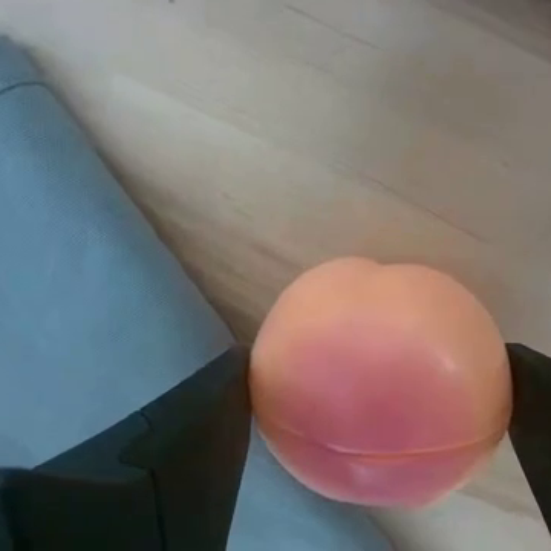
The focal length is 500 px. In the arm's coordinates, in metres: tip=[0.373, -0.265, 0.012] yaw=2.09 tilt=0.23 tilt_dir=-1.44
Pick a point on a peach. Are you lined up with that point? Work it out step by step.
Peach: pixel (381, 384)
Going straight down, the gripper lands at: (377, 361)
Gap right in the picture ≈ 0.003 m
Gap up in the picture ≈ 0.006 m (as if seen from straight overhead; perspective puts the point's pixel below the landing spot)
Picture right, in the arm's axes = (cos(yaw), sin(yaw)) = (cos(2.09), sin(2.09)) = (-0.496, 0.868)
Picture up, in the arm's axes = (-sin(yaw), cos(yaw)) = (-0.868, -0.496)
Move = gap right · picture right + gap up · picture up = 0.003 · (-0.496, 0.868) + 0.006 · (-0.868, -0.496) = (-0.007, 0.000) m
Target = tip + move = (0.373, -0.265) + (-0.007, 0.000) = (0.366, -0.265) m
Length of the move = √((-0.007)² + 0.000²) = 0.007 m
Lined up (within 0.02 m)? 0.007 < 0.02, so yes
